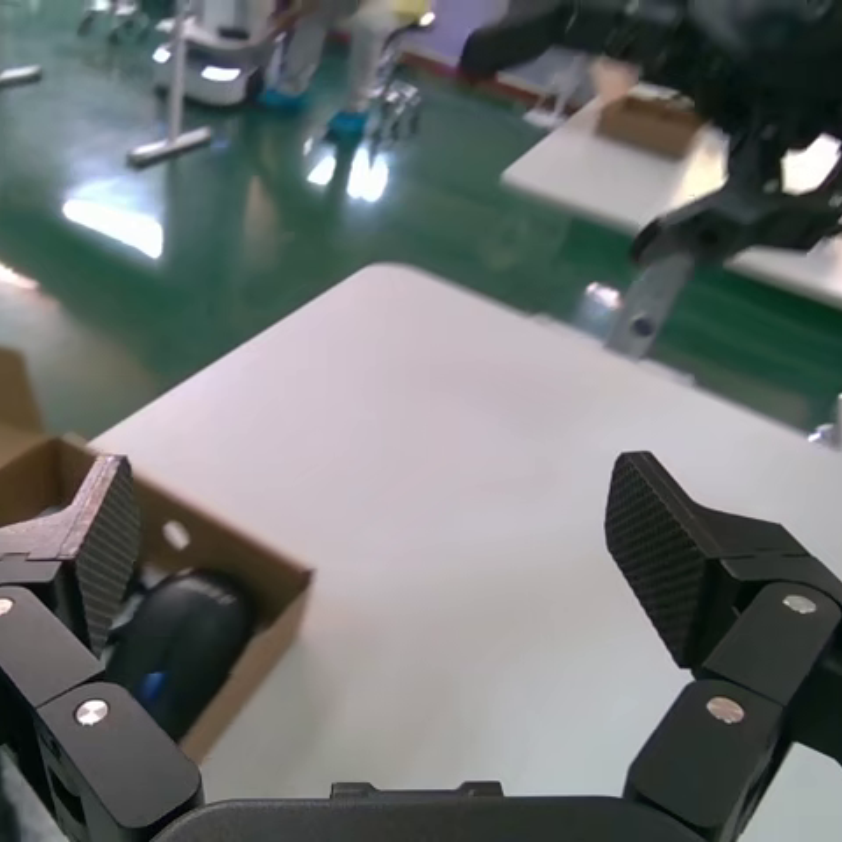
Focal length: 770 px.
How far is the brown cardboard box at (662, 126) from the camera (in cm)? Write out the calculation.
Real span ≈ 17.8 cm
Endpoints: (604, 108), (694, 137)
Span in pixels = √((694 − 604)² + (137 − 108)²) = 95 px
Depth = focal length × real span / span in pixels = 770 × 17.8 / 95 = 144.3 cm
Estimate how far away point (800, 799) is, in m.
0.41
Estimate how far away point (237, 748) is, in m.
0.38
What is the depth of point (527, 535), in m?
0.55
